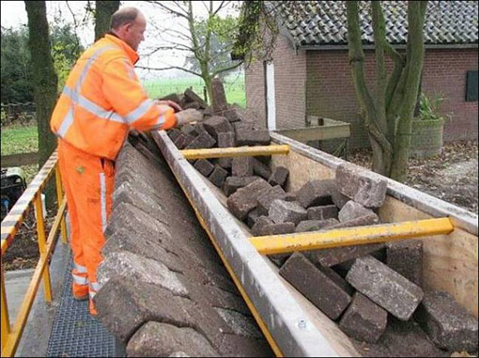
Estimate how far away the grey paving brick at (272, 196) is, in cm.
490.2
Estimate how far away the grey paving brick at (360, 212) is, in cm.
396.8
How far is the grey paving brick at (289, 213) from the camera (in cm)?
434.0
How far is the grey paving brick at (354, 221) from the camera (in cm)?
355.5
